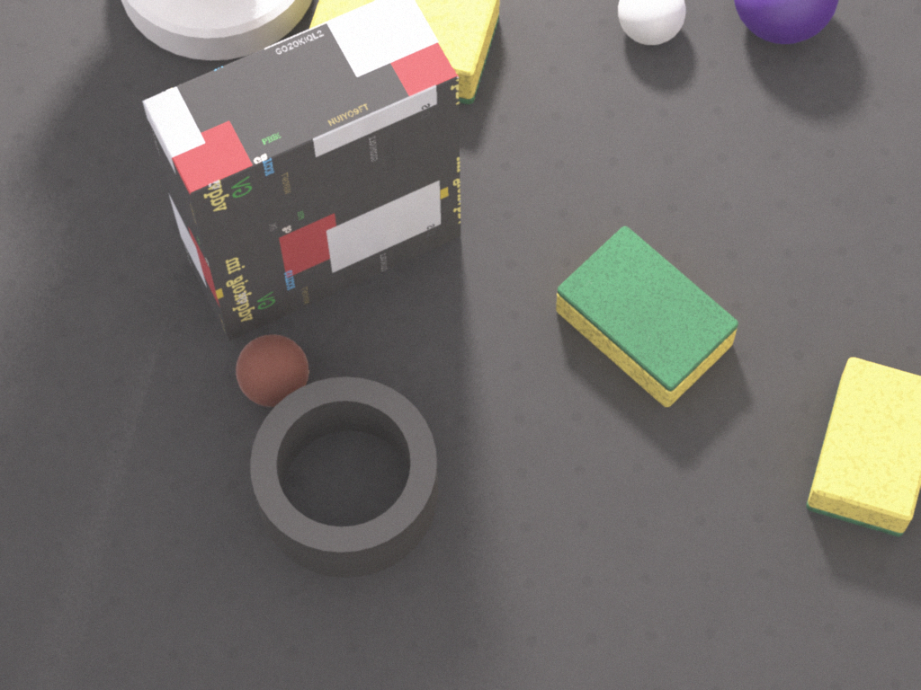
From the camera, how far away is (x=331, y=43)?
1.156 meters

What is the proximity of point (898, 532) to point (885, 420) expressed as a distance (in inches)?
2.57

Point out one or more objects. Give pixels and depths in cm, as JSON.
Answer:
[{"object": "ball", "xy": [271, 369], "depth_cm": 124.6}, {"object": "box", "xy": [313, 162], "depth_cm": 115.4}]

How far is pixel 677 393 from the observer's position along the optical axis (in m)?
1.271

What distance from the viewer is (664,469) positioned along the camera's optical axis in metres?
1.264

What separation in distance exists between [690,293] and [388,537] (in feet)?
0.776

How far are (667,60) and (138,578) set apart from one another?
468 mm

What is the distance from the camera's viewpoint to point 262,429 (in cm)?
122.4

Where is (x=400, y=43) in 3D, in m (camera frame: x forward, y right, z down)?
(1.156, -0.032, -0.162)

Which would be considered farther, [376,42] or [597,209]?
[597,209]

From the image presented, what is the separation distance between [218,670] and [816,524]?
355 millimetres

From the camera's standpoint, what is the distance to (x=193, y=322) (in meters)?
1.304

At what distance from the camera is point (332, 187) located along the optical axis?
118.9cm

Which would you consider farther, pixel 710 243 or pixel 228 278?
pixel 710 243

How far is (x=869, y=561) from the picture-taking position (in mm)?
1241

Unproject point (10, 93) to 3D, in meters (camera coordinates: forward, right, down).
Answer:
(1.368, -0.286, -0.160)

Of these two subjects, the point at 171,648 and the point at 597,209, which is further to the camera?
the point at 597,209

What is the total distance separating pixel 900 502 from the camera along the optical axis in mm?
1221
